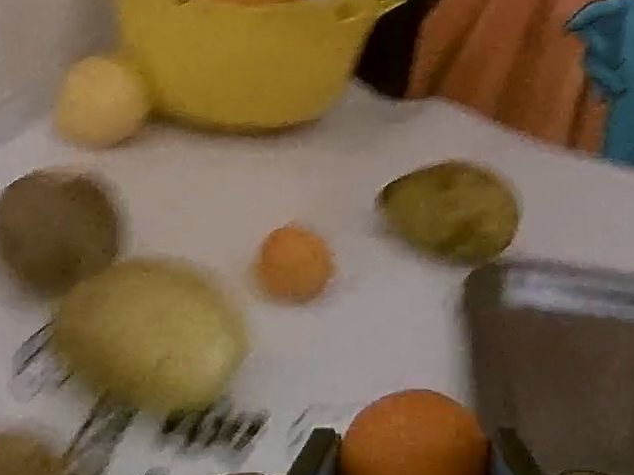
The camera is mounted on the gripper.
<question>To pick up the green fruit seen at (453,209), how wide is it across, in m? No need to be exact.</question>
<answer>about 0.05 metres</answer>
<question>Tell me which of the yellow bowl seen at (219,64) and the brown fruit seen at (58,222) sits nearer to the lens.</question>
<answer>the brown fruit</answer>
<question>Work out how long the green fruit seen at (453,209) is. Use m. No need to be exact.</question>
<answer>about 0.07 metres</answer>
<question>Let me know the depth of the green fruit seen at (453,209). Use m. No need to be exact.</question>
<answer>about 0.38 metres</answer>
